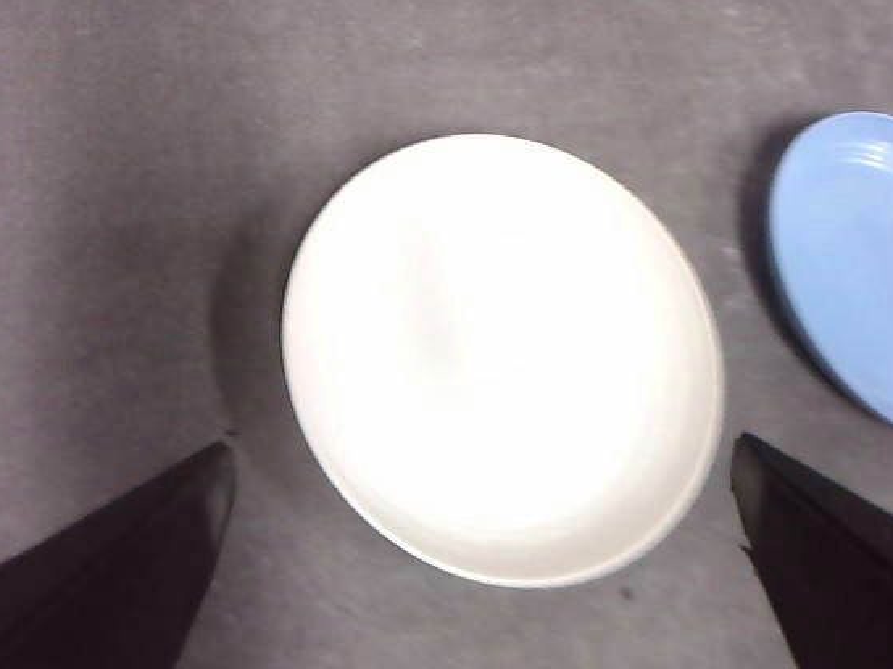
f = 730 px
Input: Verify: TCP axis passes within 0.05m of the white plate at (503,353). (Y/N)
Output: N.
Input: If we only count the gripper's forward direction, how far is the blue plate at (880,205) from the fingertips? (in metres) Roughly is fine.
Output: 0.34m.
Input: If you want to line up with the blue plate at (880,205), is it a left or a right move?
Output: Right.
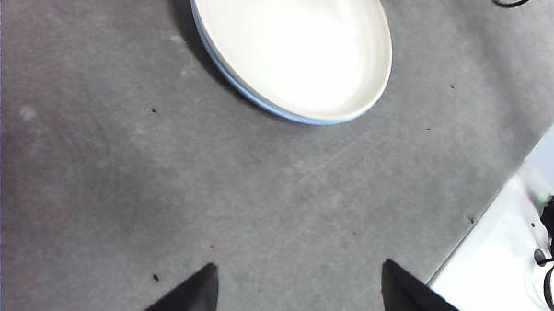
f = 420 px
Input: If we only count the gripper's forward direction, how far is the white plate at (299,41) from the fingertips? (in metres) Roughly is fine.
Output: 0.32m.
